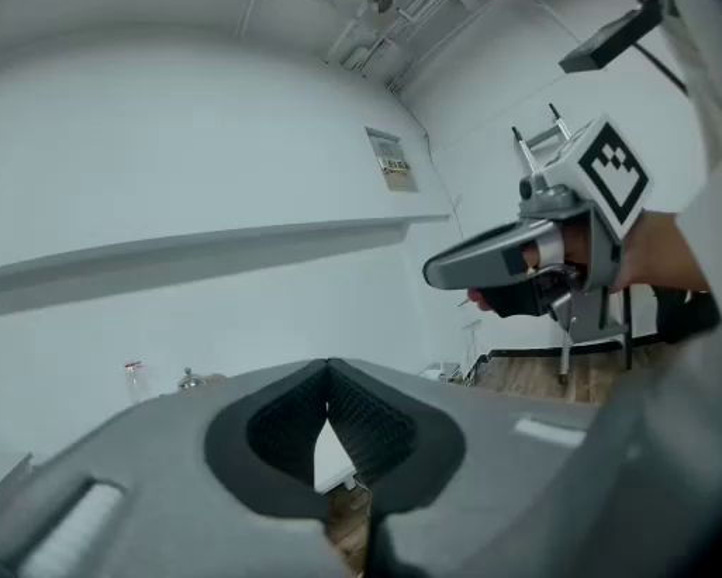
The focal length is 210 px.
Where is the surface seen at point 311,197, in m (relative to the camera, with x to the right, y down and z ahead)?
(-0.233, -0.443, 0.944)

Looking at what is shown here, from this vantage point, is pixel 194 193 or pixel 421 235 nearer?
pixel 194 193

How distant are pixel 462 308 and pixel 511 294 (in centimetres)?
187.8

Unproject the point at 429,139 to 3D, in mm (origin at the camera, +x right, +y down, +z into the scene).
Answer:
(739, -1463, 1803)

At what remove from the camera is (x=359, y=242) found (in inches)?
50.94

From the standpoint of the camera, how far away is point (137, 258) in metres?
0.57

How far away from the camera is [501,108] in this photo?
131.0cm

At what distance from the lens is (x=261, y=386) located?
0.256ft

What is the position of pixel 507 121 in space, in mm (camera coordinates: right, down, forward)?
(1307, -1352, 1323)

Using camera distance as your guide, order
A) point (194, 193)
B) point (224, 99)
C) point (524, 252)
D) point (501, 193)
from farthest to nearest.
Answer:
point (501, 193), point (224, 99), point (194, 193), point (524, 252)

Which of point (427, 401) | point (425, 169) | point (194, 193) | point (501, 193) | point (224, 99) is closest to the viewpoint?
point (427, 401)

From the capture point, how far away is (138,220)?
0.48m

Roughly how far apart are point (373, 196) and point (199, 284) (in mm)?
1061

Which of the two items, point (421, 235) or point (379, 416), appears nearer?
point (379, 416)

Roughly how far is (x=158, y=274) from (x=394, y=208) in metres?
1.34

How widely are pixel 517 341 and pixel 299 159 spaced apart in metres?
2.24

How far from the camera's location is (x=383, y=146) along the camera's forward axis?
57.13 inches

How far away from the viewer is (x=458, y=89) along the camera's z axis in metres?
1.46

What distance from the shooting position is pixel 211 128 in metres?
0.65

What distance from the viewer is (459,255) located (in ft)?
0.50

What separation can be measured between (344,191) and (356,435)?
1157 millimetres

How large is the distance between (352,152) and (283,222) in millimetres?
730

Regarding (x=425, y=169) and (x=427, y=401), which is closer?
(x=427, y=401)
